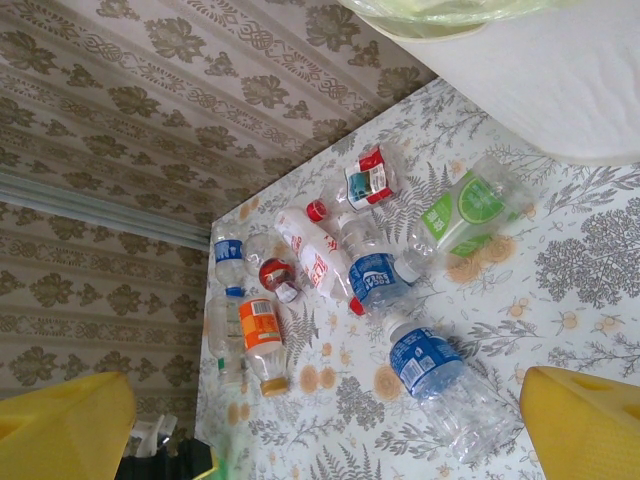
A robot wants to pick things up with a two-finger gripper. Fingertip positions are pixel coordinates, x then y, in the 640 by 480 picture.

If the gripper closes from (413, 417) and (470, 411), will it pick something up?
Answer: Yes

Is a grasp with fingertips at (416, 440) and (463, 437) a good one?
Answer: No

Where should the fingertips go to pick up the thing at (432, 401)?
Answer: [[423, 419], [447, 334]]

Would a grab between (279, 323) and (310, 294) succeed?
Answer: No

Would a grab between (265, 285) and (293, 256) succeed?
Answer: Yes

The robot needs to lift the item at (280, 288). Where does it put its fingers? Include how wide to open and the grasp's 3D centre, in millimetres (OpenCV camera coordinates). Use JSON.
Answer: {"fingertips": [[286, 308], [287, 255]], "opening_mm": 89, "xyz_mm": [-59, 68, 643]}

